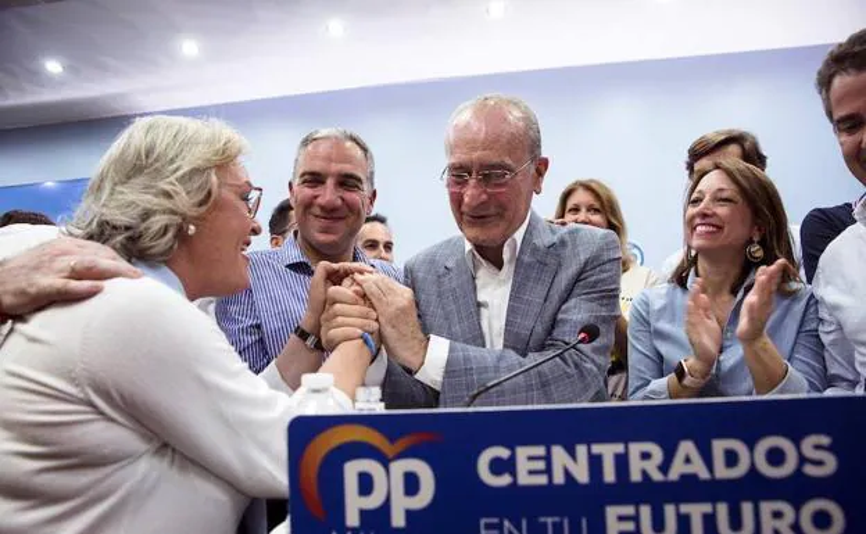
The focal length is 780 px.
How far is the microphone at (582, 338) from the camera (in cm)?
130.8
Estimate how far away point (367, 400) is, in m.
1.262
